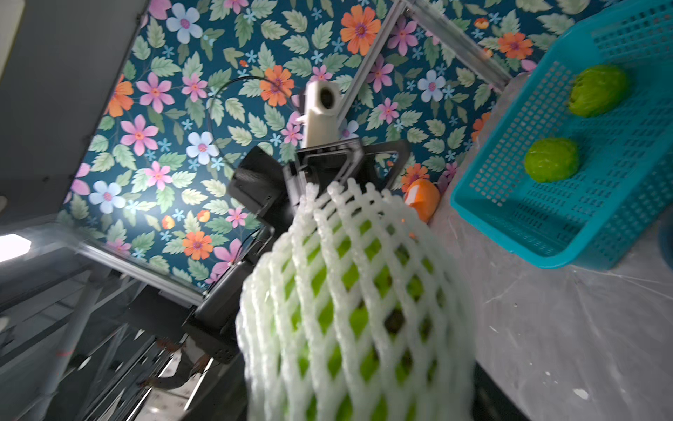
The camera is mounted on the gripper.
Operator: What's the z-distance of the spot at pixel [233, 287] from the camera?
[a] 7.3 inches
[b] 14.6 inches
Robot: b
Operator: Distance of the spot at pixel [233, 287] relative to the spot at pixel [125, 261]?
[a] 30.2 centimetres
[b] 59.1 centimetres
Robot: b
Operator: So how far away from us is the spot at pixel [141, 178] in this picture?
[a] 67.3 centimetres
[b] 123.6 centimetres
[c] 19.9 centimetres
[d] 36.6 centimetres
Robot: a
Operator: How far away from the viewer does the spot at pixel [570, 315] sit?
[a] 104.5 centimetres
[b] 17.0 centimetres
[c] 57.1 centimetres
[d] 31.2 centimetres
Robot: d
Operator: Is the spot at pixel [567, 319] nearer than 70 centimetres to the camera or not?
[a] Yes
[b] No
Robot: a
